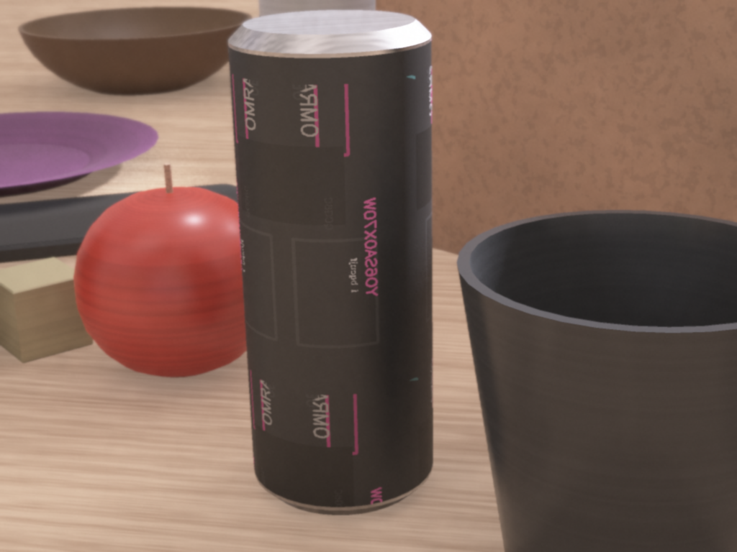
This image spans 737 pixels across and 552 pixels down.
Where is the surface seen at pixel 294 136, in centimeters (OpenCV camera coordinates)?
(-1.8, -3.5, 29.9)

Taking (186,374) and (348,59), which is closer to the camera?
(348,59)

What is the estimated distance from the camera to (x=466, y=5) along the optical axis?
1.666ft

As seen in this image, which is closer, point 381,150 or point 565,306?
point 381,150

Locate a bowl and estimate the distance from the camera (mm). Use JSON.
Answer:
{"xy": [137, 55], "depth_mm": 861}

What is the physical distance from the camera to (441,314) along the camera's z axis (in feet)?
1.575

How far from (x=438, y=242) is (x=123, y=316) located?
19.7 cm

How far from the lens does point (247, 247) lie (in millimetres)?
322

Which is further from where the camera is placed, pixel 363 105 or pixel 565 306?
pixel 565 306

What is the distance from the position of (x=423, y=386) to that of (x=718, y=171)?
0.174 meters

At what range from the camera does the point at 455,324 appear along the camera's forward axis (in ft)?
1.541

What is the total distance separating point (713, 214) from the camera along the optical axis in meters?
0.452

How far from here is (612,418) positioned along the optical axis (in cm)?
25.9

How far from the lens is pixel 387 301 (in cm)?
31.6

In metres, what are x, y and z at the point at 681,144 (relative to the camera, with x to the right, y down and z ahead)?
(0.118, -0.050, 0.454)

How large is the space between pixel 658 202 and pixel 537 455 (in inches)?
8.58

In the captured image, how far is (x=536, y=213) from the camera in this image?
0.511 metres

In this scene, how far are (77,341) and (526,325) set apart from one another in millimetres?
242
